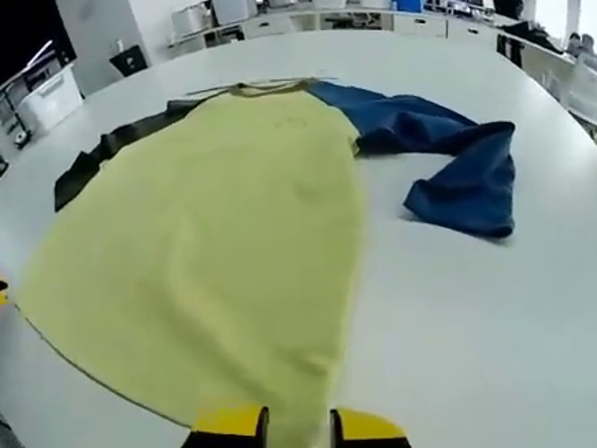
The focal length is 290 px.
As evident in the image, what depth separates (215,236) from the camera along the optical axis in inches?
8.11

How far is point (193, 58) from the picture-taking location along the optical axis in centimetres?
86.8

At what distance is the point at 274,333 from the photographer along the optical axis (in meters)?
0.146

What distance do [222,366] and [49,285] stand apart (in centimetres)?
22.2

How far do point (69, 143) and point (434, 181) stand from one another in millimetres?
799

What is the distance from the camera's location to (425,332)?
13.6 cm

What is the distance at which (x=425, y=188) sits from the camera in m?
0.197

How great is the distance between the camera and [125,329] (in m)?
0.161

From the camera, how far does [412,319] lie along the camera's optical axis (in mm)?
142

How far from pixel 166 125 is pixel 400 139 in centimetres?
33.8

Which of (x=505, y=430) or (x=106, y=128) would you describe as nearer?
(x=505, y=430)

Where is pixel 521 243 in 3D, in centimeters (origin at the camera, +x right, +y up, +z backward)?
(16.2, -0.6, -16.6)

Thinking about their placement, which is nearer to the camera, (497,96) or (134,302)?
(134,302)

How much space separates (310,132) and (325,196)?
0.104m

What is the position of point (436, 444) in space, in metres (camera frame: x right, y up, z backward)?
(0.066, -0.099, -0.094)

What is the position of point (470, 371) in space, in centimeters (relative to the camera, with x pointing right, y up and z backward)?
(9.0, -7.2, -11.5)

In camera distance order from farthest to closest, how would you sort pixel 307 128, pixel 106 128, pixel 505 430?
pixel 106 128, pixel 307 128, pixel 505 430

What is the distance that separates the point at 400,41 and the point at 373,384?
0.820m

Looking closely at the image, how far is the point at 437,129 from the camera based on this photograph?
0.847 feet

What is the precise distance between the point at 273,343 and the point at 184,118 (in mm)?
373

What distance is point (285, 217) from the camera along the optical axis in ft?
0.684

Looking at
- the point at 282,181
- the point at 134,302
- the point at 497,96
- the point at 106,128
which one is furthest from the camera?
the point at 106,128

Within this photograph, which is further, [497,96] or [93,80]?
[93,80]
